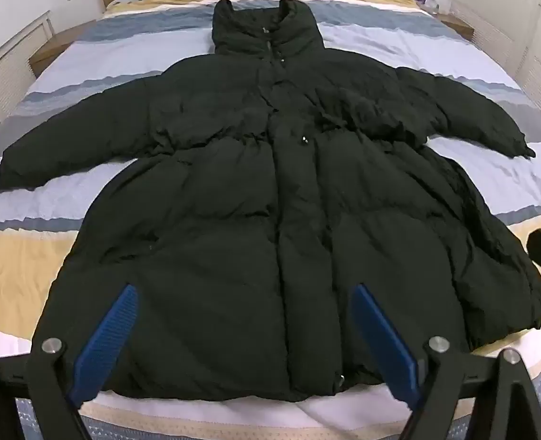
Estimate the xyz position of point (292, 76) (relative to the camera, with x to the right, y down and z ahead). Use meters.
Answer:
(0.047, -0.283, 0.532)

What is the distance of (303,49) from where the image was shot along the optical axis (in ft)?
1.903

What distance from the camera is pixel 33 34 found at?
3.611ft

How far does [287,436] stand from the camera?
0.737 ft

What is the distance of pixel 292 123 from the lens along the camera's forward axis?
0.413 meters

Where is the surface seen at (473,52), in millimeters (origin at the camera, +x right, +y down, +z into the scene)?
(785, -602, 765)

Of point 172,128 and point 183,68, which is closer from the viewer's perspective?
point 172,128

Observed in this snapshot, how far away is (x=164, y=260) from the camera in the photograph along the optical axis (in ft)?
0.913

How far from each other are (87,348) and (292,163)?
0.999 feet

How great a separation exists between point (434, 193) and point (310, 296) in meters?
0.240

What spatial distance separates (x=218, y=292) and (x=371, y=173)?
0.708ft

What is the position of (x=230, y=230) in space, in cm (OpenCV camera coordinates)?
(-4.0, 1.1, 29.4)

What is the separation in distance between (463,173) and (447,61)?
0.573 metres

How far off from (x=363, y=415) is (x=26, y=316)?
0.422 meters

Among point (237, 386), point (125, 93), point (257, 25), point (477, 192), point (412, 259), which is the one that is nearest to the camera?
point (237, 386)

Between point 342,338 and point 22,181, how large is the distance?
0.555m

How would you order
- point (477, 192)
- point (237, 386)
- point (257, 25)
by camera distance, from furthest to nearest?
point (257, 25) → point (477, 192) → point (237, 386)

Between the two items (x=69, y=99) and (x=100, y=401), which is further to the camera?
(x=69, y=99)

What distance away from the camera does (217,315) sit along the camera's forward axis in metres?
0.235

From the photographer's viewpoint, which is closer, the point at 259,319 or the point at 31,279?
the point at 259,319

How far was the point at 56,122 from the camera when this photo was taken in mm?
435

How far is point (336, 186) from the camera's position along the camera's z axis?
32.3cm

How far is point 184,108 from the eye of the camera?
458mm
